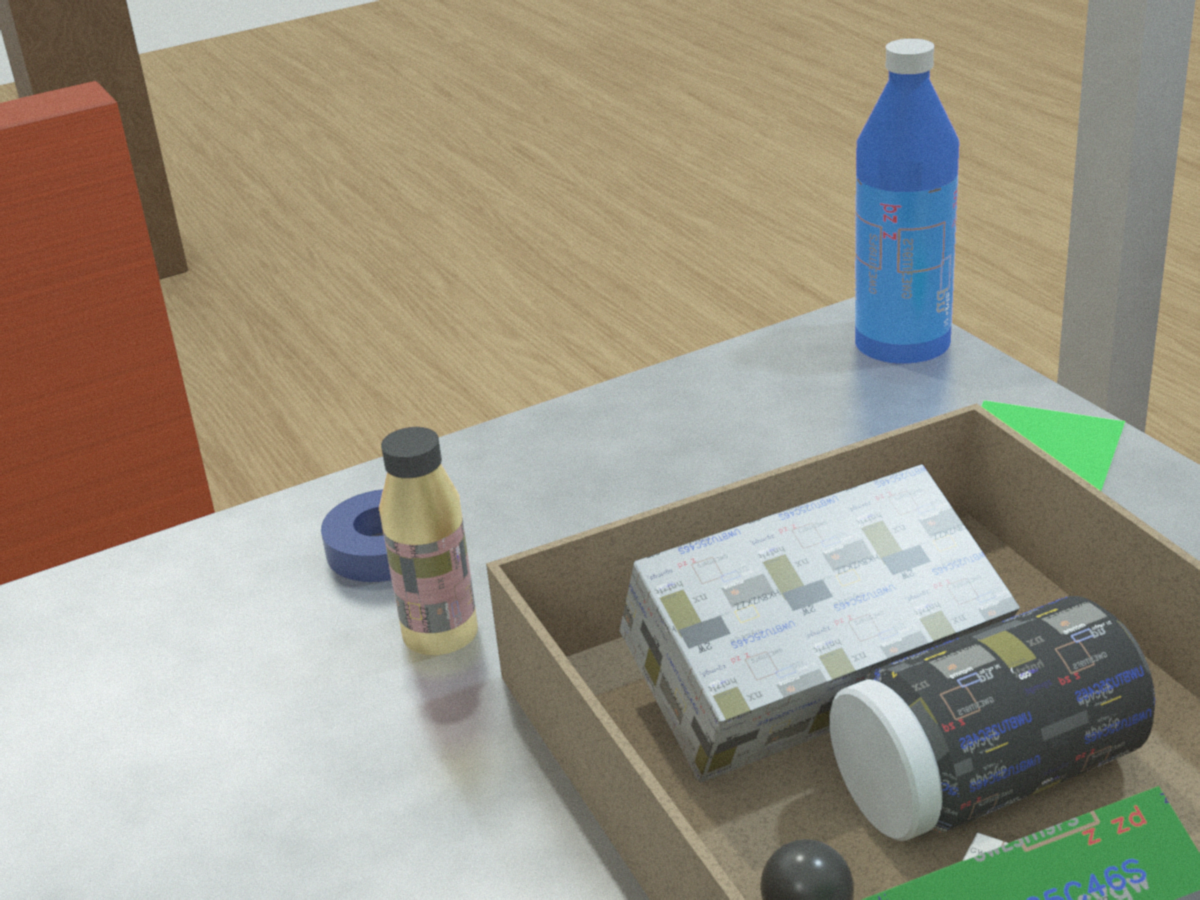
Now find how far the bottle at (426, 545) is from the box at (802, 614).

The direct distance between the box at (802, 614) and the bottle at (426, 545) works out to 20.4 cm.

When you look at this photo, can you tell me which of the two, the spot at (792, 454) or the bottle at (426, 545), is positioned farther away from the camera that took it?

Between the spot at (792, 454) and the bottle at (426, 545), the more distant from the lens is the spot at (792, 454).

Which has the lower depth value, the jar at (992, 717) or the spot at (782, 388)?

Between the spot at (782, 388) and the jar at (992, 717), the nearer to the camera turns out to be the jar at (992, 717).

How much is the distance from the spot at (1173, 0) to the jar at (992, 717)?

The direct distance between the spot at (1173, 0) and the jar at (992, 717) works out to 149.9 cm.

Checking: how far is the spot at (977, 505) from my camera right now?

Along the camera's viewing axis, the spot at (977, 505) is 94.6 cm out.

Need the closer of the spot at (760, 770) and the spot at (1173, 0) to the camera.

Between the spot at (1173, 0) and the spot at (760, 770), the nearer to the camera turns out to be the spot at (760, 770).

Does the camera see the spot at (770, 762) from a shorter distance than the spot at (333, 568)? Return a boolean.

true

